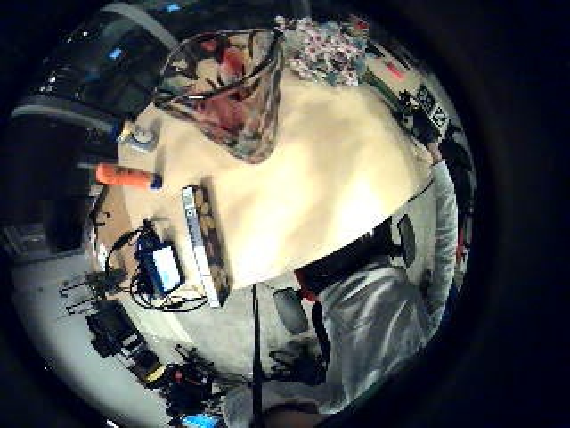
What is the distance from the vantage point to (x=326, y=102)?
216mm
